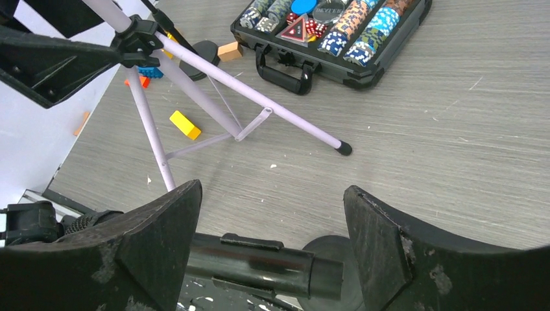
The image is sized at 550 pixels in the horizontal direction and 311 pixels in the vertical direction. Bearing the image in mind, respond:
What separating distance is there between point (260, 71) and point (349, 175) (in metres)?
0.276

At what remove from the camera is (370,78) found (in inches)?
17.17

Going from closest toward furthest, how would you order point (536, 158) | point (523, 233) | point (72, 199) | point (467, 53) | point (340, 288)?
point (340, 288) → point (523, 233) → point (536, 158) → point (467, 53) → point (72, 199)

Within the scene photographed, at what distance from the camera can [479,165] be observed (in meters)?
0.373

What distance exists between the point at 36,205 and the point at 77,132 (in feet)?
1.307

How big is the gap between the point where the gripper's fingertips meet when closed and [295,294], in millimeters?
85

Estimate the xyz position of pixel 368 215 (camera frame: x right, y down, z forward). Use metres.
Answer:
(0.036, 0.023, 0.109)

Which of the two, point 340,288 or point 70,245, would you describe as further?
point 340,288

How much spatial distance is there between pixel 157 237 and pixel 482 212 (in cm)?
39.9

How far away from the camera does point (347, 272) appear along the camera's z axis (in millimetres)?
367

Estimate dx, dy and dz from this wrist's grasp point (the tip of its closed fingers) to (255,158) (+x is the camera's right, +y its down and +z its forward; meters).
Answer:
(-0.034, -0.013, 0.359)

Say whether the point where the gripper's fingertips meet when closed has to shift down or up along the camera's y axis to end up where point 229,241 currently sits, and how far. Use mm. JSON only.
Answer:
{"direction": "down", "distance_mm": 46}

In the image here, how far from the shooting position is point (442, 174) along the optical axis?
0.386 metres

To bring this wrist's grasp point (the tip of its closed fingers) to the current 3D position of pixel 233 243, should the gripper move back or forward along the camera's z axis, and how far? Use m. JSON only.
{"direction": "forward", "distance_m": 0.056}

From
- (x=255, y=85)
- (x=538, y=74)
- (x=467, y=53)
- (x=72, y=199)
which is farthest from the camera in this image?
(x=72, y=199)

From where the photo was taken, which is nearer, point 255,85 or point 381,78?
point 381,78

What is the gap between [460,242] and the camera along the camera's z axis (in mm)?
72

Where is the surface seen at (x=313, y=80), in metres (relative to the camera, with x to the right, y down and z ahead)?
(0.070, -0.143, 0.530)

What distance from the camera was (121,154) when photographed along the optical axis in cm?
65.1

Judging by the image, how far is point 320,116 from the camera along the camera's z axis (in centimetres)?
49.5

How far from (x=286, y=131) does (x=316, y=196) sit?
136 mm

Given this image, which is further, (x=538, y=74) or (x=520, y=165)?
(x=538, y=74)

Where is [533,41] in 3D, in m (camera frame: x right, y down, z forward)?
(0.379, -0.169, 0.411)

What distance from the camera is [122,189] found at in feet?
1.986

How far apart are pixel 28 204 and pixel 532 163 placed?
77.1 cm

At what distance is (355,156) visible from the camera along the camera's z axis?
1.450 feet

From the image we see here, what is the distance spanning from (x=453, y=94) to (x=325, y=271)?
0.378m
